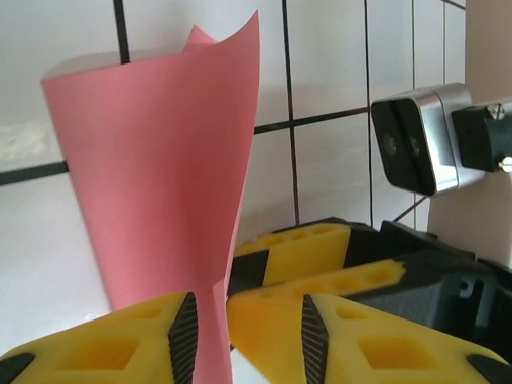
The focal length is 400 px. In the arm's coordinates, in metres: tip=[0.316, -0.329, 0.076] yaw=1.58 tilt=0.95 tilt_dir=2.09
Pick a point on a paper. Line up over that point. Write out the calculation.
Paper: at (155, 132)
Going straight down, the gripper lands at: (101, 260)
Gap right in the picture ~ 0.016 m
Gap up in the picture ~ 0.043 m
Picture right, in the arm's axes = (cos(yaw), sin(yaw)) = (cos(1.58), sin(1.58)) = (-0.009, 1.000)
Picture up, in the arm's axes = (-sin(yaw), cos(yaw)) = (-1.000, -0.009)
Move = gap right * picture right + gap up * picture up = 0.016 * (-0.009, 1.000) + 0.043 * (-1.000, -0.009) = (-0.043, 0.016) m
Target = tip + move = (0.316, -0.329) + (-0.043, 0.016) = (0.273, -0.313) m
Distance to move = sqrt((-0.043)**2 + 0.016**2) = 0.046 m
Lined up before the move (within 0.02 m)? 0.046 >= 0.02, so no
